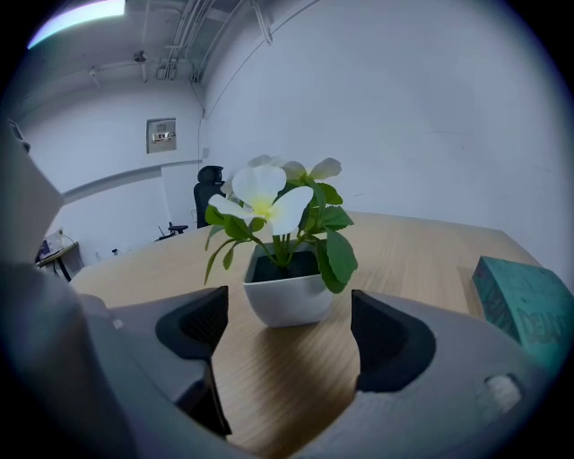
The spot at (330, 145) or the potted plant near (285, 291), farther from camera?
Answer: The spot at (330, 145) sits farther back.
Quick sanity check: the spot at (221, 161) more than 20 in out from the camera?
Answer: Yes.
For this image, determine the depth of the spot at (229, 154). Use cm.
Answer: The depth is 126 cm.
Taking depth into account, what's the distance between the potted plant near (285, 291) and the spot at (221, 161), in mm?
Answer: It's about 1740 mm.
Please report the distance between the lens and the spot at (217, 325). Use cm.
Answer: The spot at (217, 325) sits about 6 cm away.
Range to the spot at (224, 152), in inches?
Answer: The depth is 52 in.
